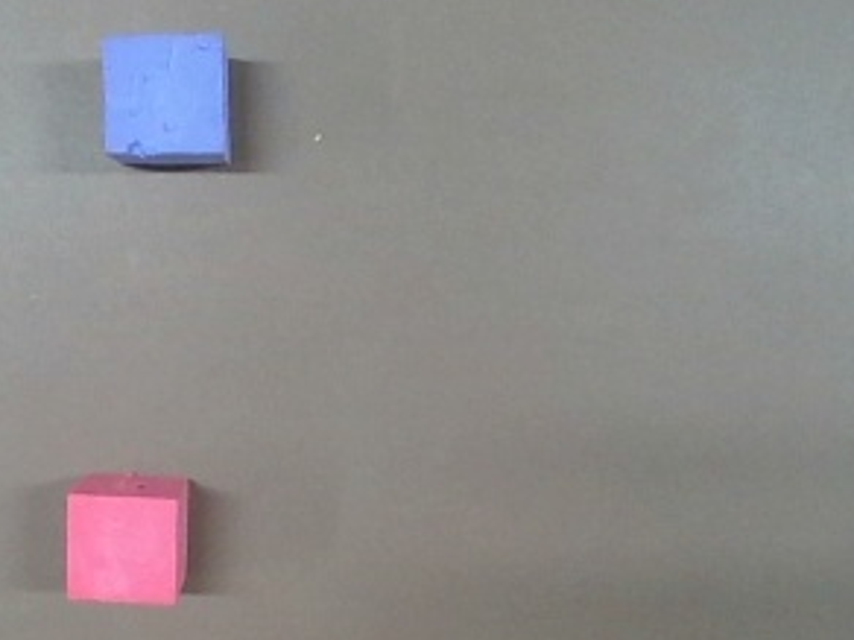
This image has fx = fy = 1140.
How wide is the purple cube at (162, 77), for grasping purposes? (Unit: centimetres) Tell me briefly.
=> The purple cube at (162, 77): about 6 cm.
How far is the purple cube at (162, 77) located from the pinkish-red cube at (124, 515)? (Unit: centimetres) Answer in a sentence.
=> I'd say 23 cm.
Report the depth value at the pinkish-red cube at (124, 515). (Unit: centimetres) Answer in a sentence.
=> That's 61 cm.
